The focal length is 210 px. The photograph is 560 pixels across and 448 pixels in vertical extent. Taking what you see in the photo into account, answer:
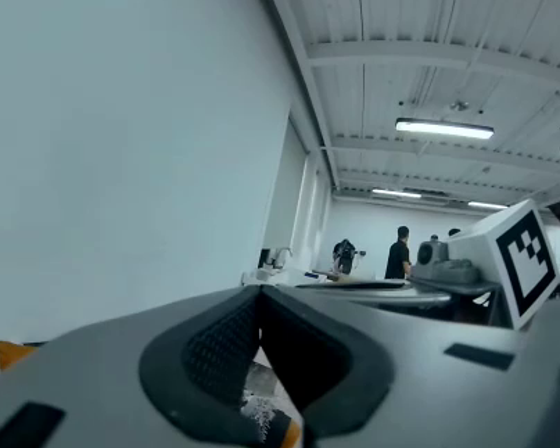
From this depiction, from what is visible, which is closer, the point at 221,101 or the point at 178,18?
the point at 178,18

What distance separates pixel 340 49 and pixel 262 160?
126.2 centimetres

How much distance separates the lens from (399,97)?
6.705 feet

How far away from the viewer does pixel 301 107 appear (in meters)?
2.210

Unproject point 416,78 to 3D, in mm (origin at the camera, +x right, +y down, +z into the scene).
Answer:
(1479, -1434, 1674)

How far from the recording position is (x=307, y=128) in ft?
8.680

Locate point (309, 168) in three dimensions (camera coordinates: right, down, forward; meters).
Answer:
(0.513, -0.922, 3.432)

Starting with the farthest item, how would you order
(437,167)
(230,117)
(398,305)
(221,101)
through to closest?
(437,167) > (230,117) > (221,101) > (398,305)

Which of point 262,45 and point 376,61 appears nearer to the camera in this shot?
point 262,45

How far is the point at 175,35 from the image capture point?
1.862 ft

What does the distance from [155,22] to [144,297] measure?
1.087 m

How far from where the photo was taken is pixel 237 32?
0.905 meters

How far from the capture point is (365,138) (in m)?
3.194

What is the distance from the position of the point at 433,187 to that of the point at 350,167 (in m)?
1.944

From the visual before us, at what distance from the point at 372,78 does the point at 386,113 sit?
70.0 cm

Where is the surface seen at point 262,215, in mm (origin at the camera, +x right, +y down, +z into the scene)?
(-138, -65, 1681)

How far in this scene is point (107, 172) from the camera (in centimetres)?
51.4

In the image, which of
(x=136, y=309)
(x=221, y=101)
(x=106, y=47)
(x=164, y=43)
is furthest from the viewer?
(x=221, y=101)

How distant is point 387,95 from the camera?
6.747ft

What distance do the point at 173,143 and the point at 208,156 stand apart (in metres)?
0.227

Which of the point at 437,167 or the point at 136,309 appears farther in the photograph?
the point at 437,167

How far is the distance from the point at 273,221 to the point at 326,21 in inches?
81.99

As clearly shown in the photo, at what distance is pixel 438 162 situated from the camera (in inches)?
132.71
